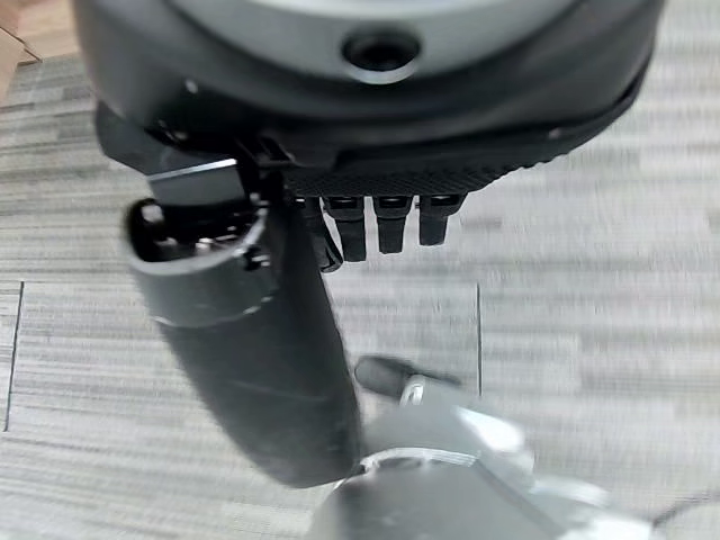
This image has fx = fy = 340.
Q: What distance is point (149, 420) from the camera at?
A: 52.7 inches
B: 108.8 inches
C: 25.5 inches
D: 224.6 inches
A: C
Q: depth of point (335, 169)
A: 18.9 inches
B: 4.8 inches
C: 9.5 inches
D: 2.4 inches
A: D
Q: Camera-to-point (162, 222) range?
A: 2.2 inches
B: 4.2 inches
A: A
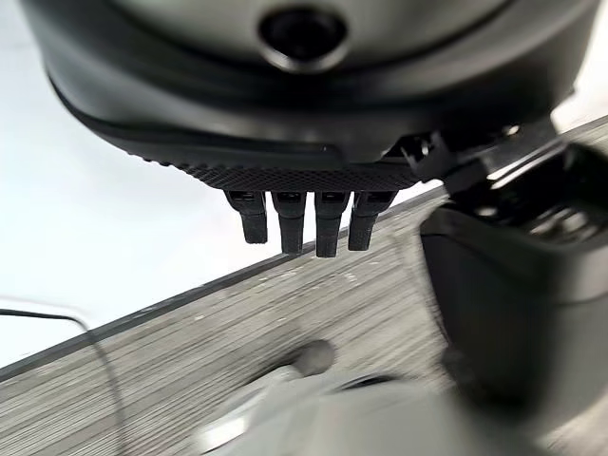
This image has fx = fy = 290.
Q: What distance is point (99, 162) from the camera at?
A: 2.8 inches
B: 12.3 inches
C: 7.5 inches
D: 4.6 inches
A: B
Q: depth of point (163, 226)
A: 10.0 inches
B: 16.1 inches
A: B
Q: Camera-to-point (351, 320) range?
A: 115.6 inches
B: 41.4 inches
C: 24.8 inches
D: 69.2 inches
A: C
